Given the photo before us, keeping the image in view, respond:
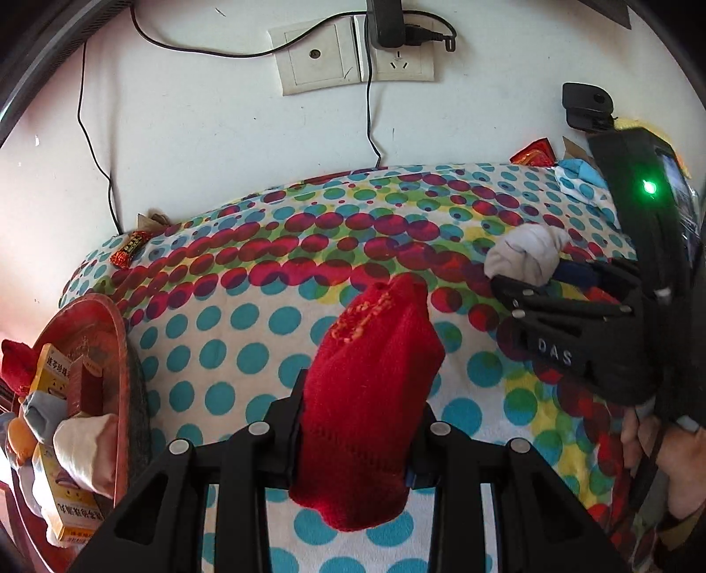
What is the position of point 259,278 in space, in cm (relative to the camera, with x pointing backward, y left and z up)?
(-22.0, 7.6, 2.3)

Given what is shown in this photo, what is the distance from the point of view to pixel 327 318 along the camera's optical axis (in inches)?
7.40

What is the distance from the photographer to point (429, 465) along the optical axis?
65mm

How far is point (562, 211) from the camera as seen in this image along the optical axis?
9.26 inches

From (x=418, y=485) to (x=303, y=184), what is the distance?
32.3 cm

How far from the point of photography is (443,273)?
19.9 cm

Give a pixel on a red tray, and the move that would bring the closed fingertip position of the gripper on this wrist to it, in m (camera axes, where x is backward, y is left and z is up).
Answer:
(119, 353), offset (-0.012, 0.166, 0.000)

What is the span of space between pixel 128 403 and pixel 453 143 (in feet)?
1.384

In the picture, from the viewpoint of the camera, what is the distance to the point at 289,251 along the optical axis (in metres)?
0.235

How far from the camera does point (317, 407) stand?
3.05 inches

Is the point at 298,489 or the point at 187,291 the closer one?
the point at 298,489

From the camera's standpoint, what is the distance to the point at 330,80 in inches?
8.22

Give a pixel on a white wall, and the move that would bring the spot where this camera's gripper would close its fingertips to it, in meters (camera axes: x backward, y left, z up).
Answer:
[212, 146], offset (-0.117, 0.159, 0.220)

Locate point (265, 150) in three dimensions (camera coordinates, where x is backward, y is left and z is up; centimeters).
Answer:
(-26.8, 9.6, 18.1)

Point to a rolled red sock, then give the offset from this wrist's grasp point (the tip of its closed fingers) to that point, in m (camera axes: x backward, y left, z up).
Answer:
(375, 379), offset (0.052, -0.008, 0.012)

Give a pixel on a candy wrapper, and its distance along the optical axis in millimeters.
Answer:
(130, 249), 267 millimeters

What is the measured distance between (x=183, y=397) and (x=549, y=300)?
24.1cm

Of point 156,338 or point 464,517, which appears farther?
point 156,338

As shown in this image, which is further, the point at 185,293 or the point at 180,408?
the point at 185,293

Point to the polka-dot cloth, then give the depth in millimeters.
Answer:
(247,282), 219 millimeters

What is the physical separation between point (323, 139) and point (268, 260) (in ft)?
0.535

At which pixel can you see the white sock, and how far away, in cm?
(525,256), 15.3 cm

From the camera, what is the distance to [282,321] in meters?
0.191
